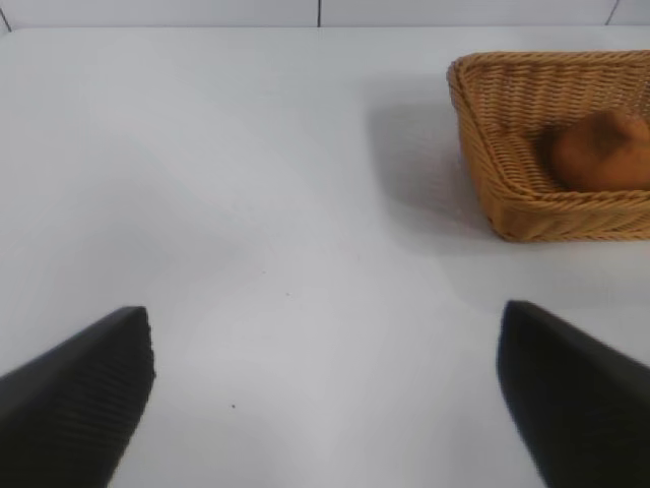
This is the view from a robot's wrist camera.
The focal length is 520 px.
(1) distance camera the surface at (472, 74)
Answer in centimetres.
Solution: 49.1 centimetres
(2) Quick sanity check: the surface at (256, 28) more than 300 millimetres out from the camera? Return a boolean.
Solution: true
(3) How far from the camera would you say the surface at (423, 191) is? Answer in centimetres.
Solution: 50.4 centimetres
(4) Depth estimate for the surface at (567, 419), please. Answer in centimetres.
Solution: 9.6 centimetres
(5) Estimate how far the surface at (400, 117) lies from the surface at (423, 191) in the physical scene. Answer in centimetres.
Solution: 11.2 centimetres
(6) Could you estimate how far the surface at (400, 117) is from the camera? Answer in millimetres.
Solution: 574 millimetres
